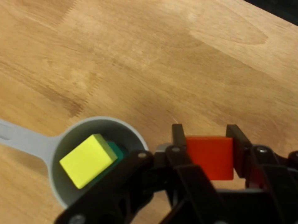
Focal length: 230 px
(1) wondering how long the yellow cube located at [88, 162] is
Solution: 4.1 cm
(2) open gripper how much for the yellow cube located at [88, 162]?
Solution: 2.9 cm
(3) what's the real distance the red cube located at [212, 158] to the jug located at [97, 119]
Solution: 10.3 cm
(4) which is nearer, the red cube located at [212, 158] or the yellow cube located at [88, 162]
Solution: the red cube
